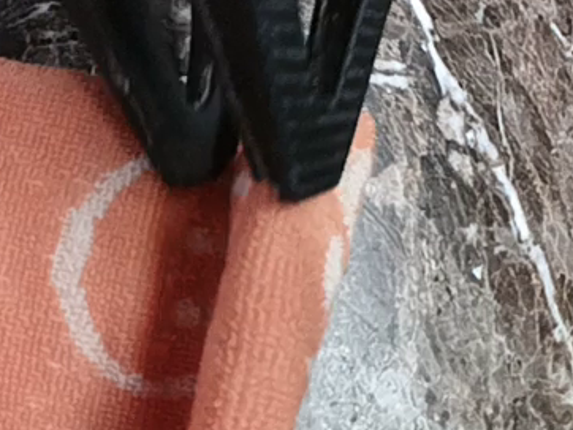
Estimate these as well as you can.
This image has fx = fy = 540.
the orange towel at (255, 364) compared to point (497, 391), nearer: orange towel at (255, 364)
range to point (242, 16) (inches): 2.6
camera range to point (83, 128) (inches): 3.9
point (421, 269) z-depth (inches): 5.6
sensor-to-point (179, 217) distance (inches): 4.1
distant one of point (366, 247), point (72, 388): point (366, 247)
